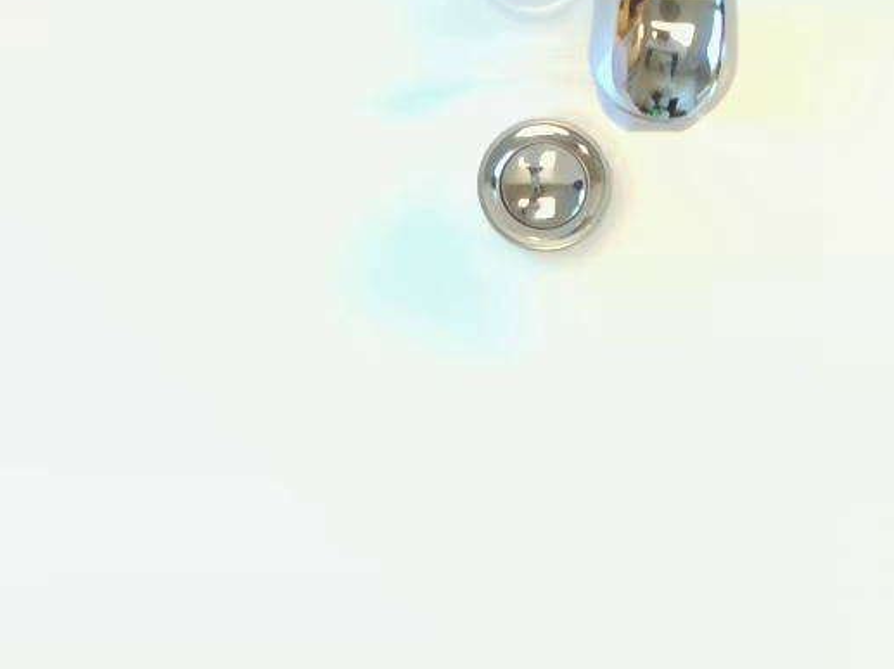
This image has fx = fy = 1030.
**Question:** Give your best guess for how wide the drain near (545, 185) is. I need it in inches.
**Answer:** 2.4 inches.

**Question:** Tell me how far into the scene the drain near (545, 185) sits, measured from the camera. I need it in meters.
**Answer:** 0.489 meters.

